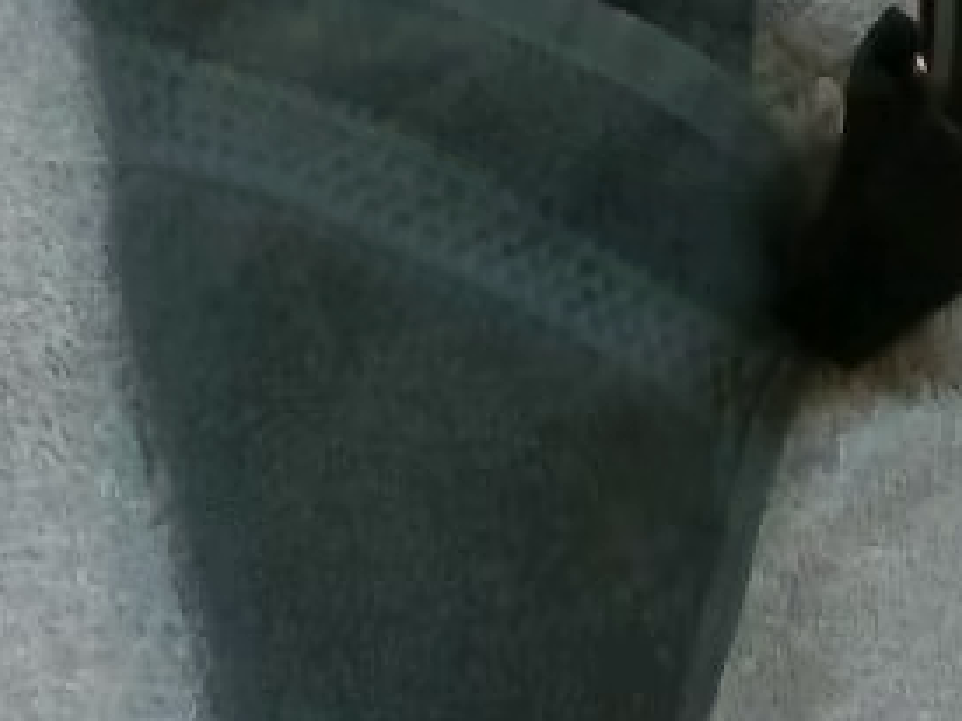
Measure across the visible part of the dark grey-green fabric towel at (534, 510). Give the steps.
Actual size ≈ 9.9 cm
Edges: (182, 565), (763, 476)
Apparent size = √((763 − 182)² + (565 − 476)²) = 588 px
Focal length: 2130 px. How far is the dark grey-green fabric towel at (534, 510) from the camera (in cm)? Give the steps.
Distance from the camera = focal length × actual size ÷ apparent size = 2130 × 9.9 ÷ 588 = 35.9 cm
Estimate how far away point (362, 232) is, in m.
0.36
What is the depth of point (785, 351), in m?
0.38
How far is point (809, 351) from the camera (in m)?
0.39
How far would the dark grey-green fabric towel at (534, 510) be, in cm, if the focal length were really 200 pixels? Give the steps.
Distance from the camera = focal length × actual size ÷ apparent size = 200 × 9.9 ÷ 588 = 3.4 cm
